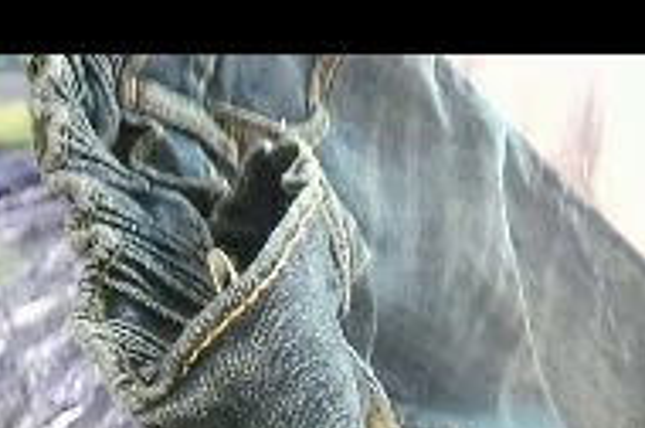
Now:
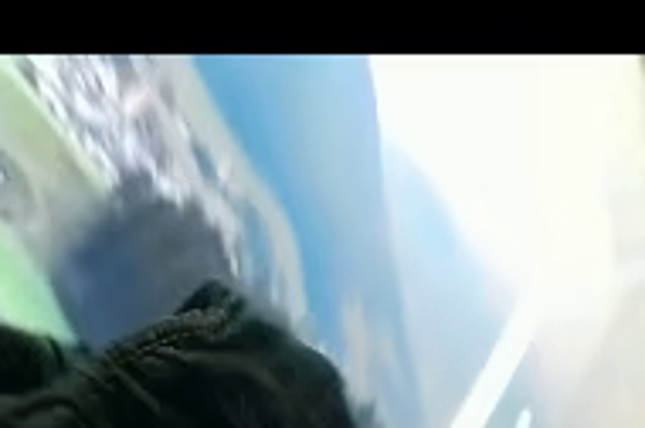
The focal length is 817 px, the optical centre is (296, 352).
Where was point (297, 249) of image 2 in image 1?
out of view
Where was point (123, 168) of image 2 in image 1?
out of view
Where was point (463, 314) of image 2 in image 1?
out of view
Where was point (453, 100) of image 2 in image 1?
out of view
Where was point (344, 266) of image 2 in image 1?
out of view
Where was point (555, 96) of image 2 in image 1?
out of view
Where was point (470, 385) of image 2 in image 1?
out of view
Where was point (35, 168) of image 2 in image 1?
out of view
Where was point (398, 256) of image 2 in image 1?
out of view
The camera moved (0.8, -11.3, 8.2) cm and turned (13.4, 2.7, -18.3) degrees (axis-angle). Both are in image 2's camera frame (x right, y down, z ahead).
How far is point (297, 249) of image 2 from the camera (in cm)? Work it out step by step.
Match in image 1: out of view, so can't triangulate
Depth by eye ≈ 33.6 cm
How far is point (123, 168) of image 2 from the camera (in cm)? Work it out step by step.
Match in image 1: out of view, so can't triangulate
Depth by eye ≈ 27.7 cm
